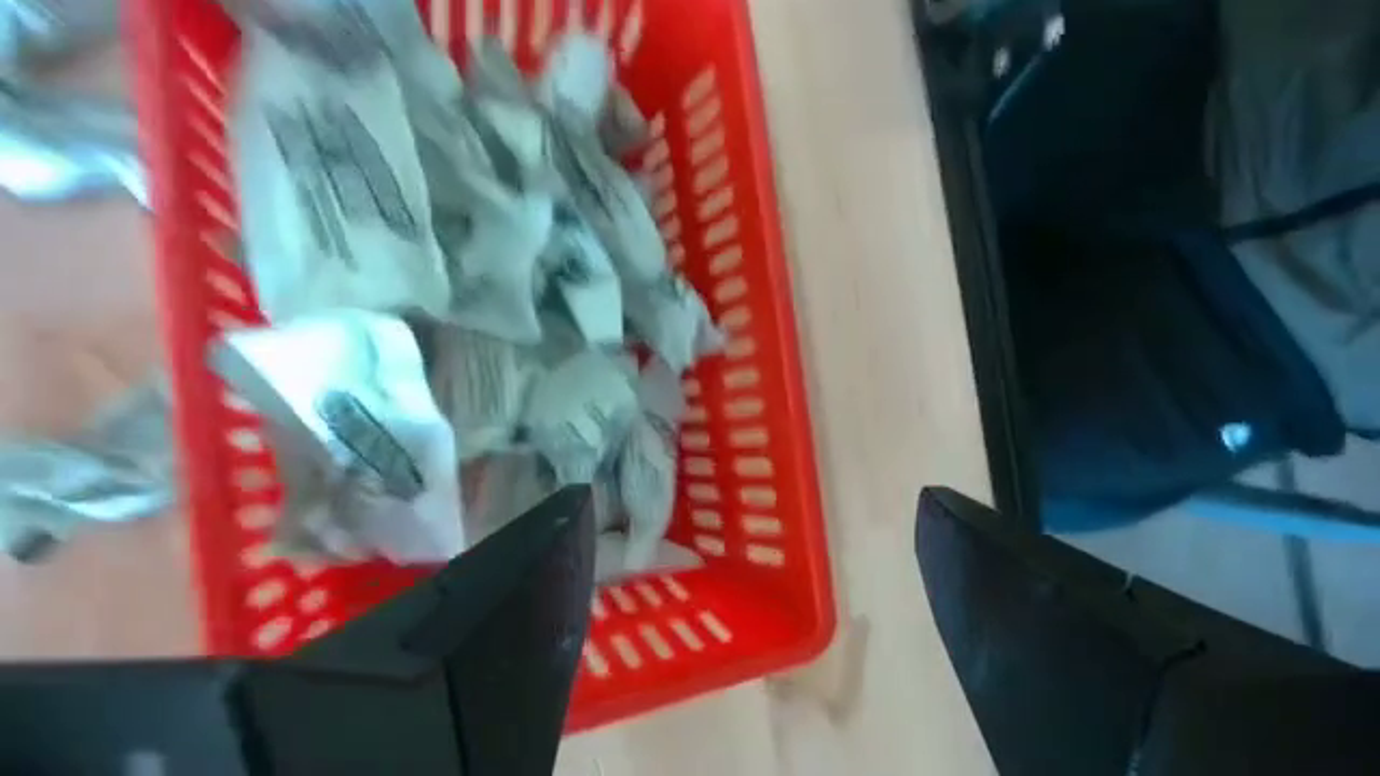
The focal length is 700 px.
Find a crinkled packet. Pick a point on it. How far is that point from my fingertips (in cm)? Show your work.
Where the fingertips would meet: pixel (761, 516), depth ≈ 11.0 cm
Crinkled packet: pixel (328, 373), depth ≈ 11.6 cm
Ahead = object depth - fingertip depth = 11.6 - 11.0 = 0.6 cm
Right of the fingertips ≈ -7.1 cm
Down from the fingertips ≈ -2.2 cm
Total distance = √(ahead² + right² + down²) = √(0.6² + (-7.1)² + (-2.2)²) = 7.5 cm
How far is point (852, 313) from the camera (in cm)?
22.5
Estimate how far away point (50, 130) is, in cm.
14.2
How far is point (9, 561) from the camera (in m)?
0.14
